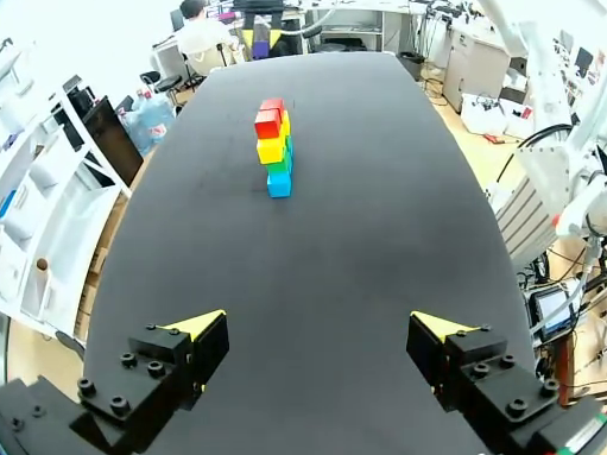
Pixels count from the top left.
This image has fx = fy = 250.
Input: At what distance from the camera does pixel [119, 332] appear?
Output: 28.5 centimeters.
Input: Check if pixel [334, 49] is closer to camera than pixel [219, 82]. Reply YES or NO.
Output: NO.
Input: Of pixel [416, 40] and pixel [291, 56], which sits deeper in the scene?
Output: Pixel [416, 40].
Input: Work out how far pixel [273, 234] is from the camera's viewpoint.
Output: 35.0 centimeters.
Input: What distance is pixel [187, 189] from the camera at?
Output: 42.5 centimeters.
Input: Let me check the distance from pixel [219, 82] to pixel [273, 234].
Output: 65.5 centimeters.
Input: How far does pixel [416, 40] sit from pixel [119, 332]?
Output: 323.4 centimeters.
